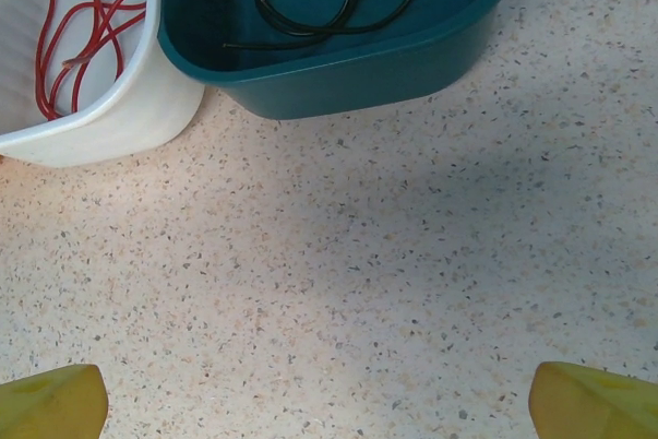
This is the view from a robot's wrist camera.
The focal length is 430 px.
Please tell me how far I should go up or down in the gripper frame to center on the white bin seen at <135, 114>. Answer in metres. 0.029 m up
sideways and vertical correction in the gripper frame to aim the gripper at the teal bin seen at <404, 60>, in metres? 0.036 m to the right; 0.057 m up
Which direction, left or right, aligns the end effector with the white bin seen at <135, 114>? left
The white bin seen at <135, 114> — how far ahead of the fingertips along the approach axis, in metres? 0.148 m
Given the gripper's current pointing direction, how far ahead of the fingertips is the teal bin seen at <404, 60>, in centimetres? 11.5 cm
